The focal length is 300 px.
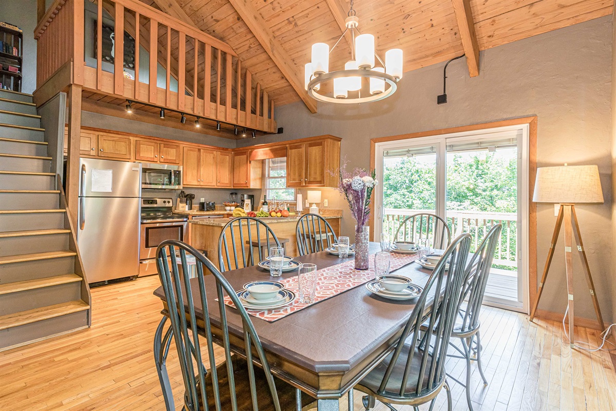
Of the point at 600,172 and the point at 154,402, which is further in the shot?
the point at 600,172

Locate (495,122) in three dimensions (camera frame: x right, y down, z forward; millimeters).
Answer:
(2066, -918, 3266)

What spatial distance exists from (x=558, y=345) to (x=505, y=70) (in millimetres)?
2734

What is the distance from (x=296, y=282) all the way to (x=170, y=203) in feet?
13.4

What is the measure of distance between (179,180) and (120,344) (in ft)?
10.0

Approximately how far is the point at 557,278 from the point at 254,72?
499cm

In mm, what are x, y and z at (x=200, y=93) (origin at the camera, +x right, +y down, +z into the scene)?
(-1999, -2085, 5539)

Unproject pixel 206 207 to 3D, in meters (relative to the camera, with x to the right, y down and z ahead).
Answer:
(-1.93, 0.04, 5.65)

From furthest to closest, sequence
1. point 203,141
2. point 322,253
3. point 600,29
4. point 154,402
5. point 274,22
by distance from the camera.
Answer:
point 203,141
point 274,22
point 600,29
point 322,253
point 154,402

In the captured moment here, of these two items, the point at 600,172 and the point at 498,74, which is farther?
the point at 498,74

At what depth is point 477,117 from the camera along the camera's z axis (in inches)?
133

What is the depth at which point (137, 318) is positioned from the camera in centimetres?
288

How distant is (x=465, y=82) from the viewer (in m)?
3.47

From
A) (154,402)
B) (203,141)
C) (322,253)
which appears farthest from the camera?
(203,141)

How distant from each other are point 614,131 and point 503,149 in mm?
881

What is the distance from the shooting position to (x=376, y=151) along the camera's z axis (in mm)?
4230

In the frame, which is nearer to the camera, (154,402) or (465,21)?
(154,402)

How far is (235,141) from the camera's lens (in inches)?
253

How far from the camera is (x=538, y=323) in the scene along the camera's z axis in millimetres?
2877

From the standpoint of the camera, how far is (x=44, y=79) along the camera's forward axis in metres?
3.81

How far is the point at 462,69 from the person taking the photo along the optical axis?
3.48 meters

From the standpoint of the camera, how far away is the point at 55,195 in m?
3.11

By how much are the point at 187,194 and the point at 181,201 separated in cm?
18
